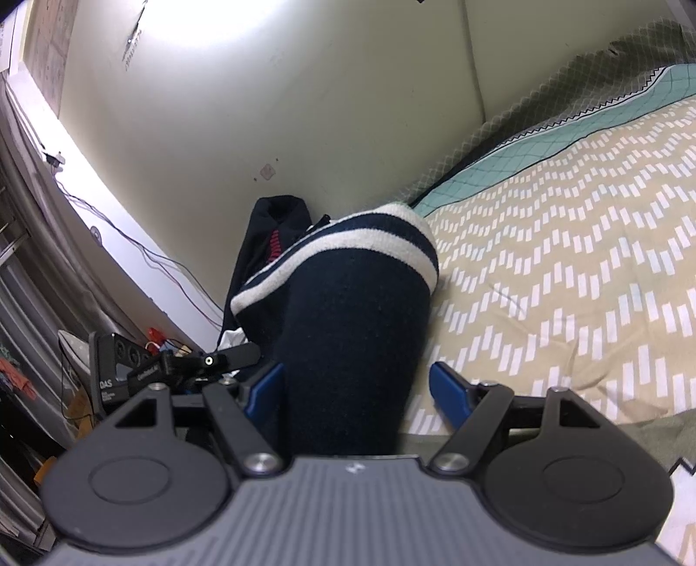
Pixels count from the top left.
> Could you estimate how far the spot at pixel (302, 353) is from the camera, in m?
Roughly 0.164 m.
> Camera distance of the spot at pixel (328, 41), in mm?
Roughly 387 mm.
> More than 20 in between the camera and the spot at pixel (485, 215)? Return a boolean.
False
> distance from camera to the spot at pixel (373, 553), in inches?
Roughly 1.4 in.
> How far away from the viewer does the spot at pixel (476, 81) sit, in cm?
Roughly 36.2 cm.
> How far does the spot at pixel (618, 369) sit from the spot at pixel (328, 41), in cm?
Roughly 53.0 cm.
